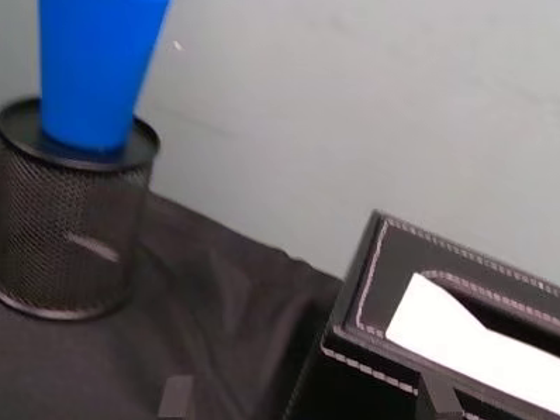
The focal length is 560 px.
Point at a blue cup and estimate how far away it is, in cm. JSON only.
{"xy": [103, 10], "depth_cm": 23.9}
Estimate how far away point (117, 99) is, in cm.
26.9
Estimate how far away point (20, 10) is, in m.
0.780
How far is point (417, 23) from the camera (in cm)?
62.6
